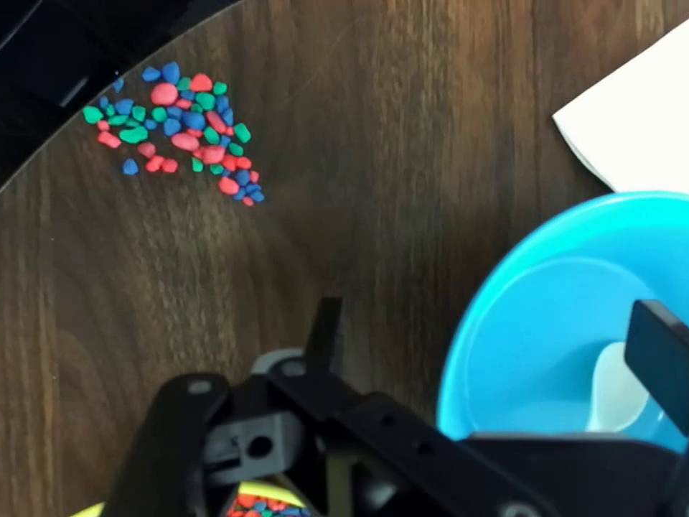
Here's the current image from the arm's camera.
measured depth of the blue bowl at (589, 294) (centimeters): 26
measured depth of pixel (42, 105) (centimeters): 123
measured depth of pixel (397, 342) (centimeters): 26
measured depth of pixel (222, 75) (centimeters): 24
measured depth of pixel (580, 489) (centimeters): 8
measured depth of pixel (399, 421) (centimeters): 9
